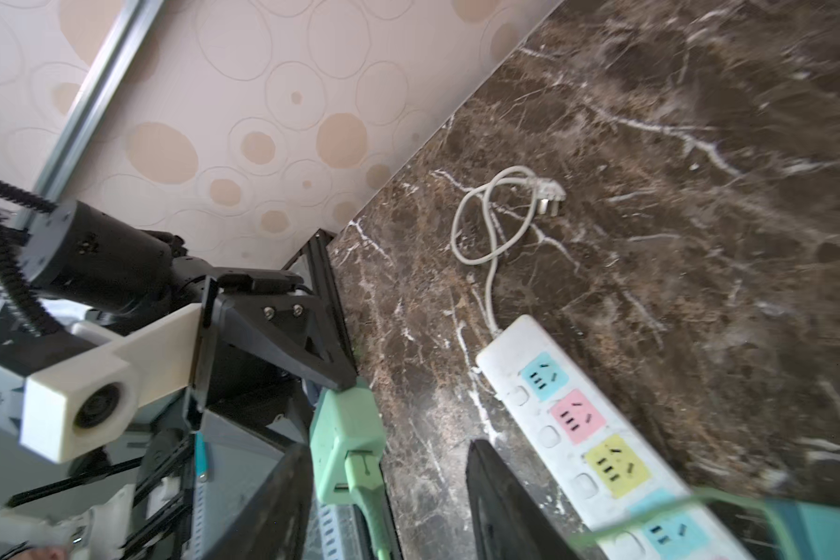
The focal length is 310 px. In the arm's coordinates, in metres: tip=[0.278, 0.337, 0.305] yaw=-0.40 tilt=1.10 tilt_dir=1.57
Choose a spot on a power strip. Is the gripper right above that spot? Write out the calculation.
Power strip: pixel (613, 475)
Where the gripper would land: (570, 465)
Error right in the image ≈ 0.031 m
Error up in the image ≈ -0.006 m
Image right, in the arm's axes = (cos(yaw), sin(yaw)) = (cos(-0.40), sin(-0.40)) = (0.921, -0.389)
Image up, in the arm's axes = (-sin(yaw), cos(yaw)) = (0.389, 0.921)
Move = error right * image right + error up * image up = 0.031 * (0.921, -0.389) + (-0.006) * (0.389, 0.921) = (0.026, -0.018) m
New position = tip + move = (0.278, 0.337) + (0.026, -0.018) = (0.304, 0.319) m
Distance to move = sqrt(0.026^2 + (-0.018)^2) = 0.032 m
Lined up (within 0.02 m)? 0.032 >= 0.02, so no
